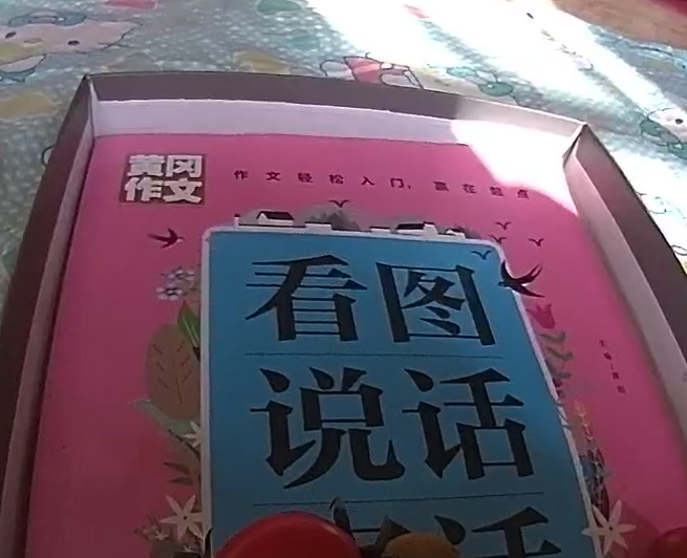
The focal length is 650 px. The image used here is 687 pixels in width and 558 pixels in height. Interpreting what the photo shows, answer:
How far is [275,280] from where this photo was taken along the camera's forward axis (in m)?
0.214

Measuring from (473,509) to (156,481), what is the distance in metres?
0.086

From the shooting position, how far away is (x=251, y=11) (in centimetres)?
38.9

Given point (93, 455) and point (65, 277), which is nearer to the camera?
point (93, 455)

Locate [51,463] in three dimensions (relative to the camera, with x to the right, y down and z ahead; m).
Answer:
(-0.077, 0.046, 0.153)

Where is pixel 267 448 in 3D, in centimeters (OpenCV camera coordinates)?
(-2.0, 4.5, 16.9)

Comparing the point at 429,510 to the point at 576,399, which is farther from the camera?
the point at 576,399

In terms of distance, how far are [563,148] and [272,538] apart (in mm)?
242

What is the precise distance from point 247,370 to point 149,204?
3.23 inches

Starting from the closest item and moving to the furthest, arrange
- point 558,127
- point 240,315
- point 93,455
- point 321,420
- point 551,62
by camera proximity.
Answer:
1. point 93,455
2. point 321,420
3. point 240,315
4. point 558,127
5. point 551,62

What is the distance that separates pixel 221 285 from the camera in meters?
0.208

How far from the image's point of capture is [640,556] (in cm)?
16.6

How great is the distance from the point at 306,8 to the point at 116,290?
275mm

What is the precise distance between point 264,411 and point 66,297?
0.245 ft

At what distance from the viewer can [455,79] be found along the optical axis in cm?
37.0

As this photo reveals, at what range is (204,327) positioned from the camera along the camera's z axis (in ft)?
0.637

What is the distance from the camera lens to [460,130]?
0.280 m

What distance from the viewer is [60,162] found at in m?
0.206

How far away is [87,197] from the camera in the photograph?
0.739 ft

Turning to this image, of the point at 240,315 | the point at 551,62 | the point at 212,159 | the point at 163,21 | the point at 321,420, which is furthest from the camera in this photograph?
the point at 551,62

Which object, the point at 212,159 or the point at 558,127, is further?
the point at 558,127

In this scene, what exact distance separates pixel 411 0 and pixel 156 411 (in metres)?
0.391

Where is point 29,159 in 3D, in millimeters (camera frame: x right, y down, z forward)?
(-124, -53, 239)
